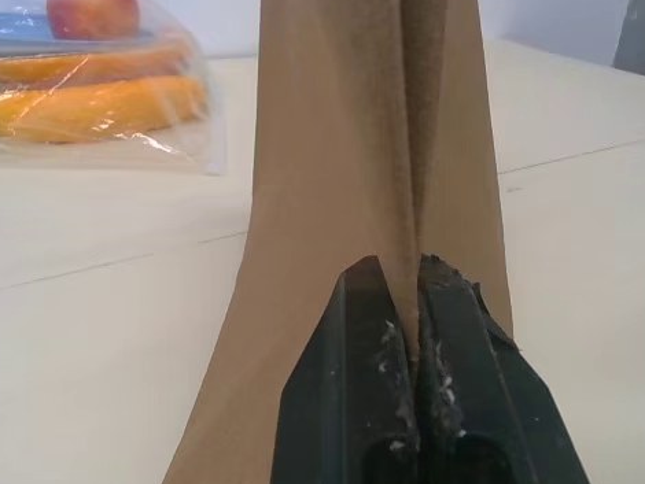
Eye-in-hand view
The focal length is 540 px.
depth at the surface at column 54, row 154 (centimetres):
37.6
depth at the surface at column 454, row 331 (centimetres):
6.6
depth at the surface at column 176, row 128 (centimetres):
40.7
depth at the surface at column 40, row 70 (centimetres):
37.1
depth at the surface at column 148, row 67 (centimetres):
40.9
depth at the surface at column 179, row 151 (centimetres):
39.2
